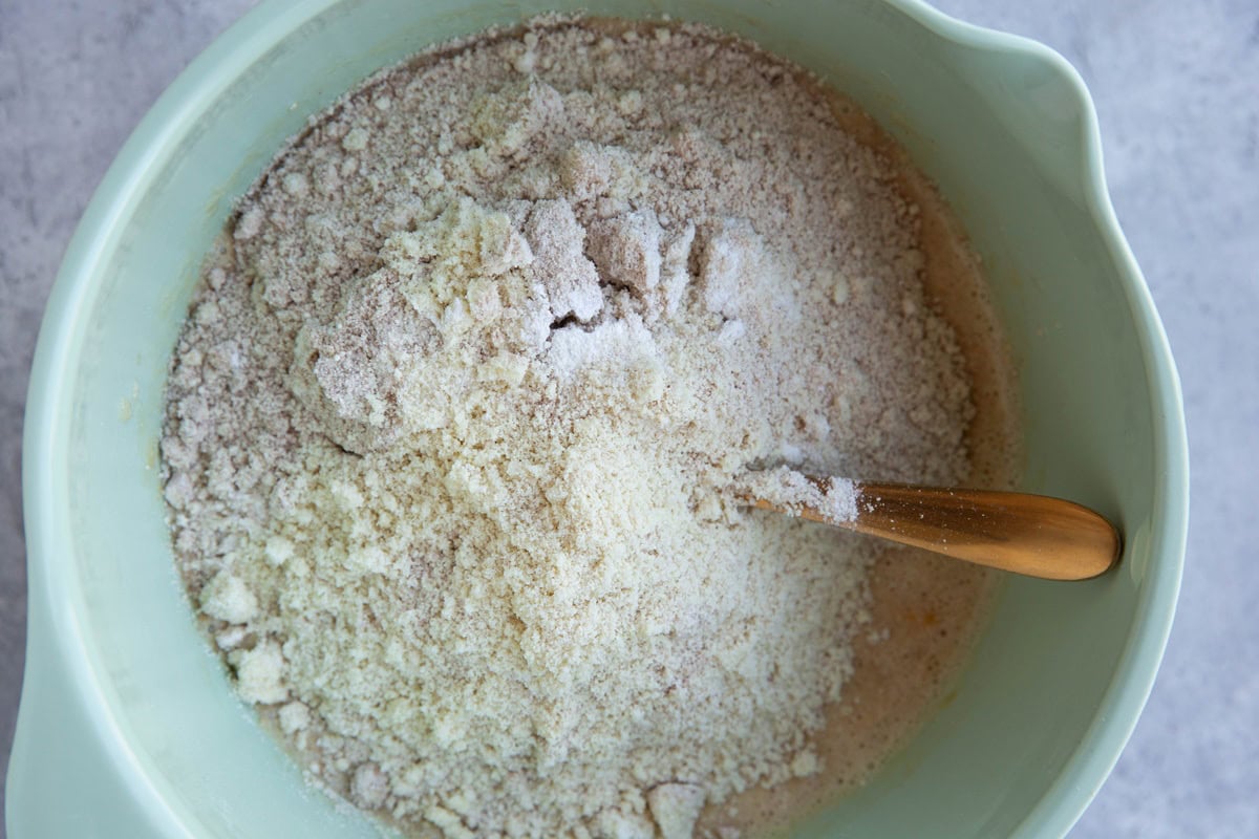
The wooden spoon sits 336 mm from the camera.
